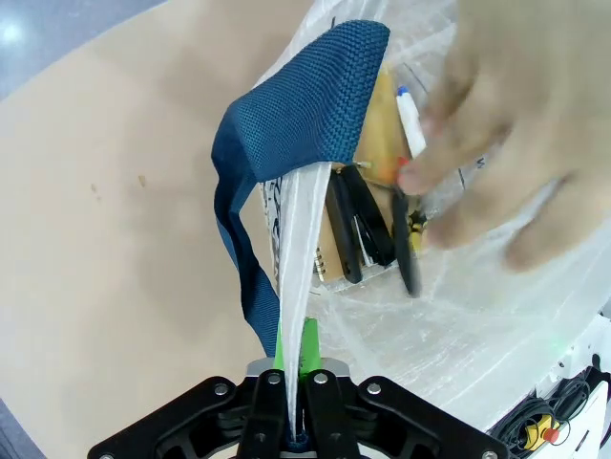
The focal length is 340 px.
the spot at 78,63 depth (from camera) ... 0.313 m
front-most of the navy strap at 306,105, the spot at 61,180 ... The navy strap at 306,105
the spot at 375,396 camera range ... 0.098 m
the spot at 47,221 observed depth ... 0.330 m
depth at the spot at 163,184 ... 0.362 m
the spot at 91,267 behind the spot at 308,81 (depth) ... 0.246 m
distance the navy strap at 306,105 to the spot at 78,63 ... 0.398 m
